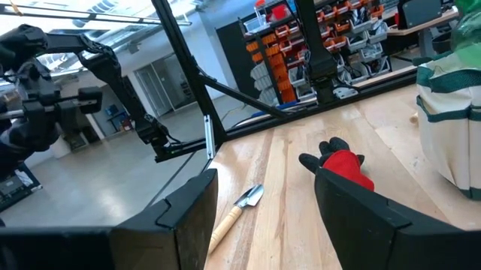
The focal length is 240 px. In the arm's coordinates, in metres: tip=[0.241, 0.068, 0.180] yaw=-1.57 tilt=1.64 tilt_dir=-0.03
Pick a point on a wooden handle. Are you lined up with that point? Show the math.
Wooden handle: at (221, 231)
Where the gripper would land if lowered vertically: below the image
Offset right in the image ≈ -0.119 m
Offset up in the image ≈ 0.224 m
Image right, in the arm's axes = (cos(yaw), sin(yaw)) = (cos(-1.57), sin(-1.57)) = (0.001, -1.000)
Image up, in the arm's axes = (-sin(yaw), cos(yaw)) = (1.000, 0.001)
Move = offset right × image right + offset up × image up = -0.119 × (0.001, -1.000) + 0.224 × (1.000, 0.001) = (0.224, 0.119) m
Target = tip + move = (0.241, 0.068) + (0.224, 0.119) = (0.465, 0.187) m
Length of the move = √(0.224² + 0.119²) = 0.254 m
Lined up (within 0.02 m)? 0.254 ≥ 0.02, so no
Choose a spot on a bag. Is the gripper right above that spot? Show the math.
Bag: at (448, 100)
Where the gripper would land if lowered vertically: below the image
Offset right in the image ≈ 0.195 m
Offset up in the image ≈ 0.155 m
Image right, in the arm's axes = (cos(yaw), sin(yaw)) = (cos(-1.57), sin(-1.57)) = (0.001, -1.000)
Image up, in the arm's axes = (-sin(yaw), cos(yaw)) = (1.000, 0.001)
Move = offset right × image right + offset up × image up = 0.195 × (0.001, -1.000) + 0.155 × (1.000, 0.001) = (0.155, -0.195) m
Target = tip + move = (0.241, 0.068) + (0.155, -0.195) = (0.396, -0.127) m
Length of the move = √(0.155² + (-0.195)²) = 0.249 m
Lined up (within 0.02 m)? 0.249 ≥ 0.02, so no
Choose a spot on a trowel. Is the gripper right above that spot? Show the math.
Trowel: at (249, 199)
Where the gripper would land if lowered vertically: below the image
Offset right in the image ≈ -0.071 m
Offset up in the image ≈ 0.295 m
Image right, in the arm's axes = (cos(yaw), sin(yaw)) = (cos(-1.57), sin(-1.57)) = (0.001, -1.000)
Image up, in the arm's axes = (-sin(yaw), cos(yaw)) = (1.000, 0.001)
Move = offset right × image right + offset up × image up = -0.071 × (0.001, -1.000) + 0.295 × (1.000, 0.001) = (0.295, 0.071) m
Target = tip + move = (0.241, 0.068) + (0.295, 0.071) = (0.536, 0.139) m
Length of the move = √(0.295² + 0.071²) = 0.303 m
Lined up (within 0.02 m)? 0.303 ≥ 0.02, so no
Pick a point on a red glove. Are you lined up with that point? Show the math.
Red glove: at (340, 160)
Where the gripper would land if lowered vertically: below the image
Offset right in the image ≈ 0.083 m
Offset up in the image ≈ 0.211 m
Image right, in the arm's axes = (cos(yaw), sin(yaw)) = (cos(-1.57), sin(-1.57)) = (0.001, -1.000)
Image up, in the arm's axes = (-sin(yaw), cos(yaw)) = (1.000, 0.001)
Move = offset right × image right + offset up × image up = 0.083 × (0.001, -1.000) + 0.211 × (1.000, 0.001) = (0.211, -0.083) m
Target = tip + move = (0.241, 0.068) + (0.211, -0.083) = (0.452, -0.015) m
Length of the move = √(0.211² + (-0.083)²) = 0.227 m
Lined up (within 0.02 m)? 0.227 ≥ 0.02, so no
